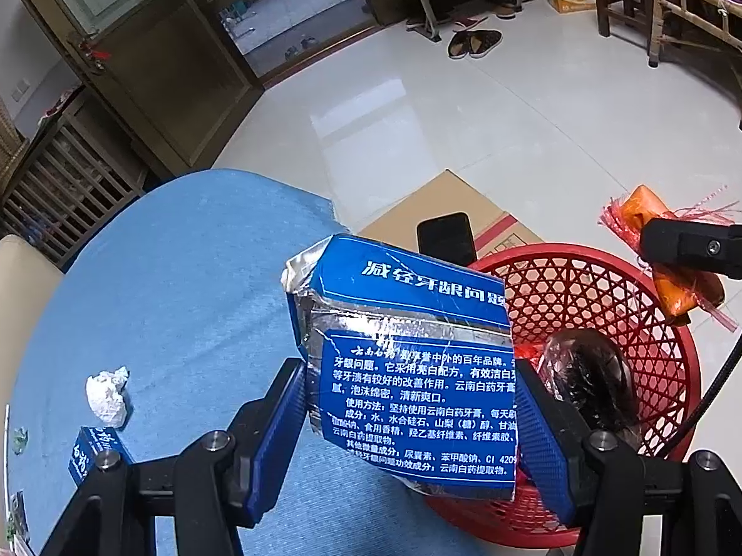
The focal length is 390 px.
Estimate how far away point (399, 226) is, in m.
0.581
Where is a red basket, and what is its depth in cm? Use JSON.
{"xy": [555, 285], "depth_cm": 36.5}
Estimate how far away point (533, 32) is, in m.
1.714
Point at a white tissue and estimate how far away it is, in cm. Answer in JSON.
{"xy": [103, 389], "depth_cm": 30.0}
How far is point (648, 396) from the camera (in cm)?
29.0
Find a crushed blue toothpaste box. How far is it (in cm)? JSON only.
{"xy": [402, 339], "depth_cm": 11.1}
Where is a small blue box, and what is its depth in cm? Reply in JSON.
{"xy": [92, 440], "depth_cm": 27.4}
